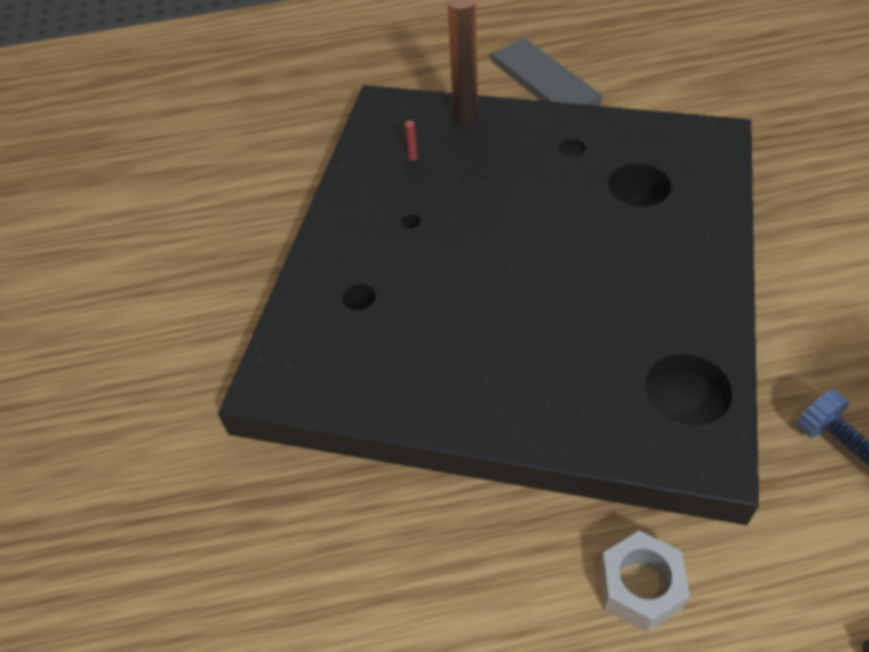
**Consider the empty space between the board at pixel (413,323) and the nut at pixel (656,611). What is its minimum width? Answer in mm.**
15mm

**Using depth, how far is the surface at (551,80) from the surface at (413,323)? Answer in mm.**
186mm

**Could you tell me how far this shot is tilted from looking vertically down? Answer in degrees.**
37 degrees

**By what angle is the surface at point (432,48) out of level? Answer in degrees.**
0 degrees

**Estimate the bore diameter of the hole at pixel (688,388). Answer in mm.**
32mm

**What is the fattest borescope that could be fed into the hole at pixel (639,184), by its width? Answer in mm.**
29mm

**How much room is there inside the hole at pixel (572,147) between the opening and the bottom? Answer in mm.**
4mm

